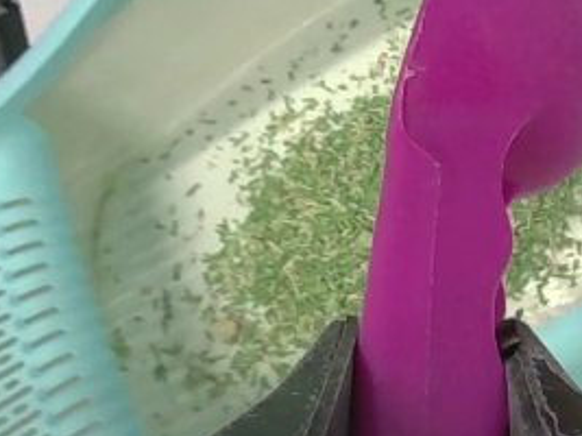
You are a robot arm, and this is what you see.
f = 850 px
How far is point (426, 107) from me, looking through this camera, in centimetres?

Maybe 14.6 cm.

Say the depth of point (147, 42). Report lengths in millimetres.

506 mm from the camera.

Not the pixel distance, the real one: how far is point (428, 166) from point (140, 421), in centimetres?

Around 33.5 cm.

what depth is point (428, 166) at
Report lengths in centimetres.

Its depth is about 13.9 cm.

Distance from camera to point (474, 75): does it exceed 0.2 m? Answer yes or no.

no

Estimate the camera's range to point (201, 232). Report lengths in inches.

Roughly 21.3 in.

